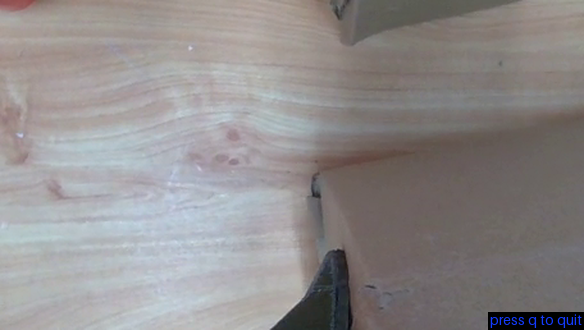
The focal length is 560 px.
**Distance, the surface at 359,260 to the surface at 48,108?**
175 mm.

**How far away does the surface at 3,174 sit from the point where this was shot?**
247 mm.

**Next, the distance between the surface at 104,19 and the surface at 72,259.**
102 mm.

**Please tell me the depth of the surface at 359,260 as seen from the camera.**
121 mm.

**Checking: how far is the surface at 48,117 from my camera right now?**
245 mm.

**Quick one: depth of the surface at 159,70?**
244 mm.

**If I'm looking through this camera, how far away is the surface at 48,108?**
245 mm.

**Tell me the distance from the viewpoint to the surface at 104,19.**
242 mm.

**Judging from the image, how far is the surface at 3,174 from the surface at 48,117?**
31 mm.

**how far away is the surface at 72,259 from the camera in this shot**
249 mm.

